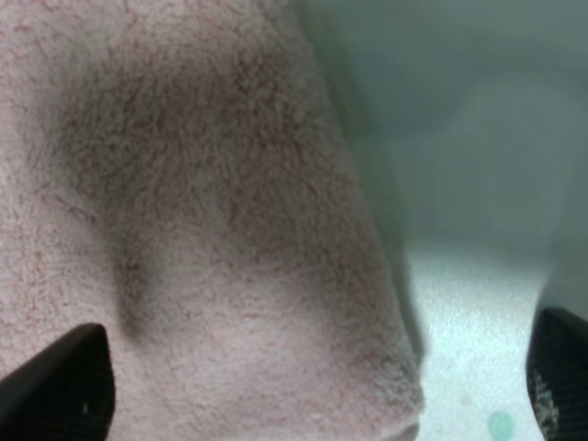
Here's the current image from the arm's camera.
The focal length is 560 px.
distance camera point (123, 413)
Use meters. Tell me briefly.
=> 0.143 m.
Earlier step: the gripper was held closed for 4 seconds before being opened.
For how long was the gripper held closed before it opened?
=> The gripper was held closed for 4 seconds.
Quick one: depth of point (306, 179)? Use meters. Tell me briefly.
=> Around 0.113 m.
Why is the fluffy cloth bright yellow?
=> It isn't yellow; it's a dusty pink.
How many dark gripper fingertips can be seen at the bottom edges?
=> Two
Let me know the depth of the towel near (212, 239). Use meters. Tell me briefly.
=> 0.122 m, roughly.
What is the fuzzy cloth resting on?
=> The cloth is lying on a smooth, pale greenish surface.
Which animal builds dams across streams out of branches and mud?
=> Beavers build dams out of branches and mud.
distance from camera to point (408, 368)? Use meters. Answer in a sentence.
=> That's 0.123 m.
